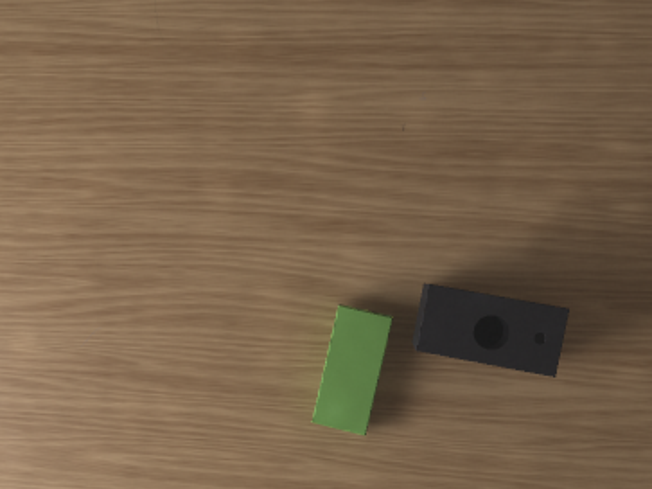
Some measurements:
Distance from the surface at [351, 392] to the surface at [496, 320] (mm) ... 102 mm
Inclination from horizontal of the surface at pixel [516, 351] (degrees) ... 1 deg
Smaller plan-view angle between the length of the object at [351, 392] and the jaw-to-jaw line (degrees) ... 78 deg
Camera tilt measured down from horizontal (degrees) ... 85 deg
